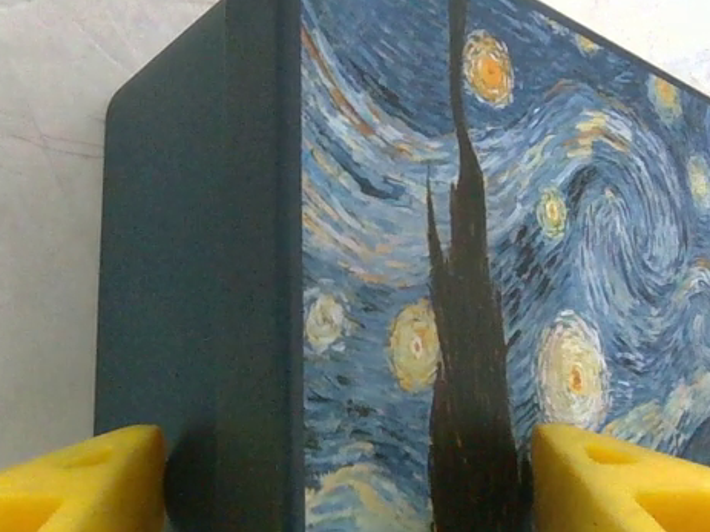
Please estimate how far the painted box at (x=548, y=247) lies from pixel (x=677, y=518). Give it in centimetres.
Estimated: 4.3 cm.
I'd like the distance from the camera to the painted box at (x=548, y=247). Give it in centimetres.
The camera is 10.1 cm from the painted box at (x=548, y=247).
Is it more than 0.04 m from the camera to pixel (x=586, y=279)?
Yes.
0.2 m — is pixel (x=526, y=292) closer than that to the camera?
Yes.
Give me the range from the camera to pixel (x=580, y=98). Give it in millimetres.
Maybe 112 mm.
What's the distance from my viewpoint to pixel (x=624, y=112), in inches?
4.9 in from the camera.
